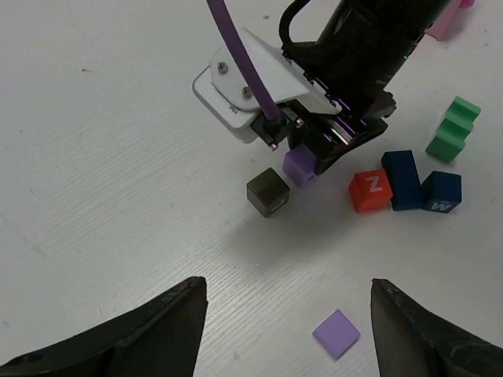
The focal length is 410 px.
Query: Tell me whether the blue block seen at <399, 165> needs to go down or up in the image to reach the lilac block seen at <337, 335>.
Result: down
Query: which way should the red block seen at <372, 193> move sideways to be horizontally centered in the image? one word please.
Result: left
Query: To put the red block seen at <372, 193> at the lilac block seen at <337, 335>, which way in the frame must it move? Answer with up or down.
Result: down
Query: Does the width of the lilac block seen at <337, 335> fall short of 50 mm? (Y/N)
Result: Y
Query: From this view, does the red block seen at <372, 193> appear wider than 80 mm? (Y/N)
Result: N
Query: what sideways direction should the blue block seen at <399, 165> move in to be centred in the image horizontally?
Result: left
